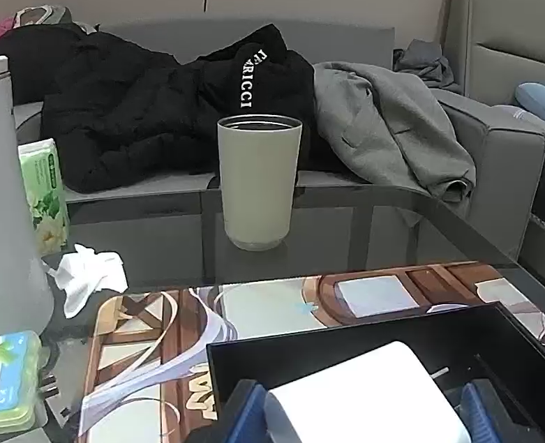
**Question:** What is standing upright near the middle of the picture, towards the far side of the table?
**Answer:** It is a plain beige cup with a dark rim.

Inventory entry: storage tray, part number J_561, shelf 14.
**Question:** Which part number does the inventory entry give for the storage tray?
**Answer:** The part number given is J_561.

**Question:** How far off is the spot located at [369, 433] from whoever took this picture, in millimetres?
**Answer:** 91 mm

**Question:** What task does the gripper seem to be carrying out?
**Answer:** It seems to be moving a white, round-edged object into or out of a black open box.

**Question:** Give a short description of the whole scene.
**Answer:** A gripper with blue fingertips holds a white object at a black open box on a glass table with a patterned mat. A beige cup, a crumpled tissue and a green packet are also on the table. Behind it is a grey sofa with dark and grey clothes lying on it.

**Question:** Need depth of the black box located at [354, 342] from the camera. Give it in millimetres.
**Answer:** 221 mm

